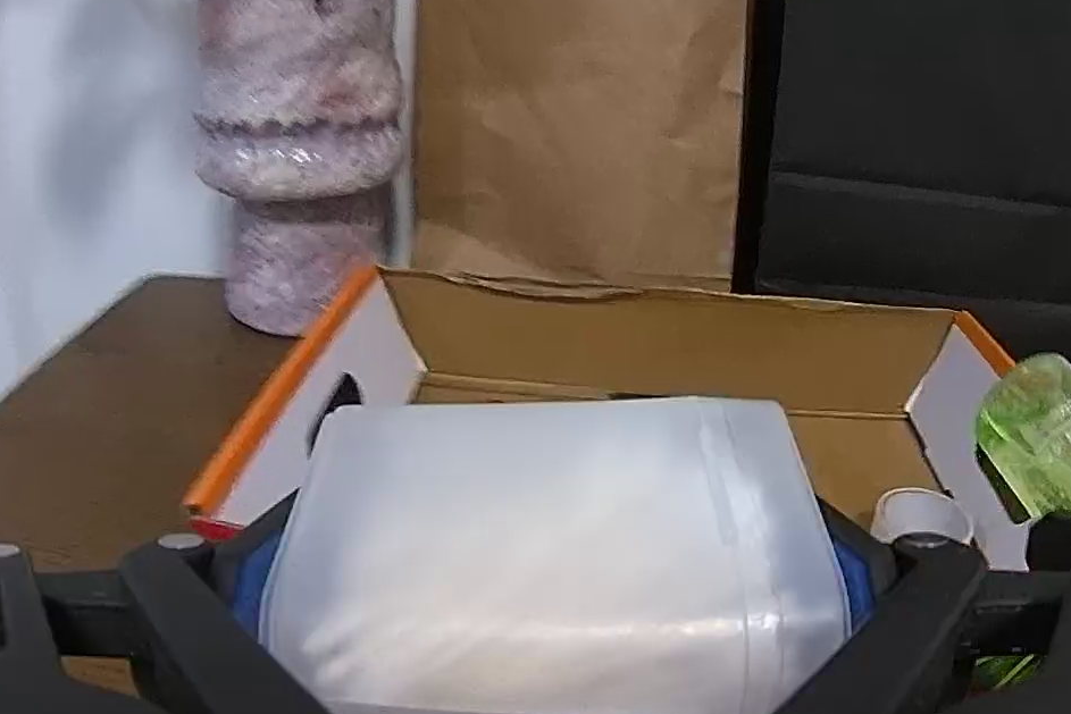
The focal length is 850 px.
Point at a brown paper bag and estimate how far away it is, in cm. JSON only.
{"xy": [576, 45], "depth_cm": 49.3}
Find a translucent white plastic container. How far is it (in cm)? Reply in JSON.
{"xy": [501, 563], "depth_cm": 10.3}
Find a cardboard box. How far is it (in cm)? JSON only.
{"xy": [879, 389], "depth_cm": 45.4}
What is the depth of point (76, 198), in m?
0.616
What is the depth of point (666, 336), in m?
0.453
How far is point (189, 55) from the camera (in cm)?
56.9
